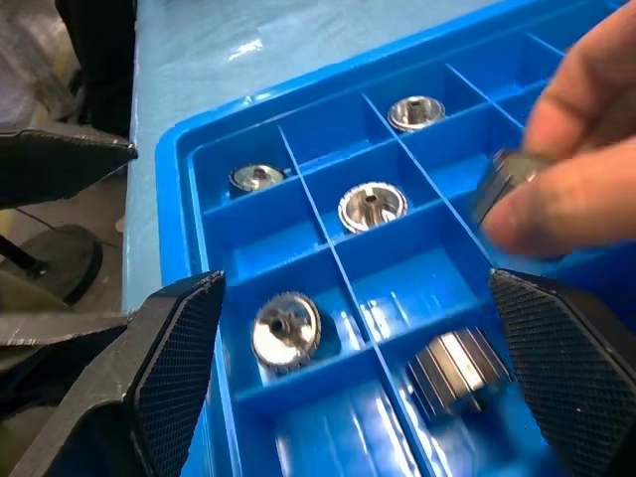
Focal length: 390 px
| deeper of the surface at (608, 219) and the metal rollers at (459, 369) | the metal rollers at (459, 369) |
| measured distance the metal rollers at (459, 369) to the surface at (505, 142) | 12.7 cm |
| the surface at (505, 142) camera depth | 20.2 cm |
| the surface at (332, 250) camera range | 17.4 cm |
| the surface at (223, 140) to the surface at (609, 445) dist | 20.8 cm |
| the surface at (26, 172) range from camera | 12.5 cm |
